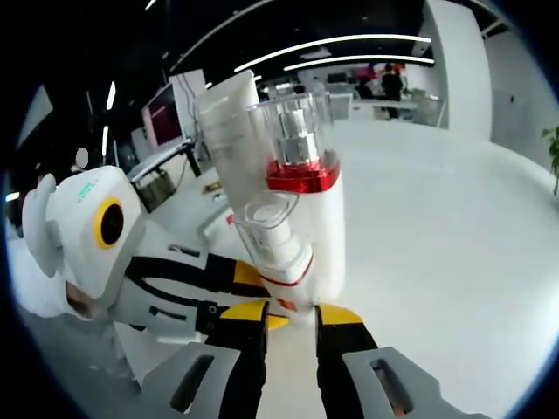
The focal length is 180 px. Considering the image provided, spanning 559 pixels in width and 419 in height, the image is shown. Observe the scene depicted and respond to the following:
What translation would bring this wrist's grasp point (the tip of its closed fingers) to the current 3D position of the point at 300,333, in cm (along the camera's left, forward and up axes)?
(0.4, 1.1, -4.6)

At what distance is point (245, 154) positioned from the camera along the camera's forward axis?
0.105 m

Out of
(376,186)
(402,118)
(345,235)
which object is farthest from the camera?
(402,118)

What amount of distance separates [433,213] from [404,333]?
0.183 m

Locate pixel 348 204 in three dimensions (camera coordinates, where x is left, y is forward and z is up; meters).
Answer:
(-0.086, 0.273, 0.021)

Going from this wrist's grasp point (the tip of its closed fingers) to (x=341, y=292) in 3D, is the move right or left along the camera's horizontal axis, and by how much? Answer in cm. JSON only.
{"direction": "right", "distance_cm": 3.7}

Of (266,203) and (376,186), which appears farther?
(376,186)

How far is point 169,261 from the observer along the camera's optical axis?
0.110m

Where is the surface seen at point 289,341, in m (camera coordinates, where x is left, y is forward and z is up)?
(0.002, 0.135, -0.107)

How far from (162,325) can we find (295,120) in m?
0.144

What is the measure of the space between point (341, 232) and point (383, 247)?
0.112m

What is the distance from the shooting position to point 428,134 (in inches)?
20.54

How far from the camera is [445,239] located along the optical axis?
17.4 centimetres

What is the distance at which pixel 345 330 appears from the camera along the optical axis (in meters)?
0.073

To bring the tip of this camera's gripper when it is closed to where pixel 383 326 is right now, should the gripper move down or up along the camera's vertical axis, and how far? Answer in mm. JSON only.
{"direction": "down", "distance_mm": 38}

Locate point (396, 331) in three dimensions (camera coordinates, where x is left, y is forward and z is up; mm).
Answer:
(-89, 117, -96)

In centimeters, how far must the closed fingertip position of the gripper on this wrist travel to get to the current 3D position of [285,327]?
5.0

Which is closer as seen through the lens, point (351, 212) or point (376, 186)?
point (351, 212)

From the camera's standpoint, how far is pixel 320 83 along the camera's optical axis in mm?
3025

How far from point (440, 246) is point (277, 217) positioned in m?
0.210

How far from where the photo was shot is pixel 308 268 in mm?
102

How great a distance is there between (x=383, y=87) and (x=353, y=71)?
0.794 metres

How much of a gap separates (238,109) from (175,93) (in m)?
0.618

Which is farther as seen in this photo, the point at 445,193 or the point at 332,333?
the point at 445,193

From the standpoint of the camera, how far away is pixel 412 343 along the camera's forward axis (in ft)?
0.337

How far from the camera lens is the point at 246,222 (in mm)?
81

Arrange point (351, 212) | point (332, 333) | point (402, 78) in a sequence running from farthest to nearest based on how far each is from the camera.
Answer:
point (402, 78) > point (351, 212) > point (332, 333)
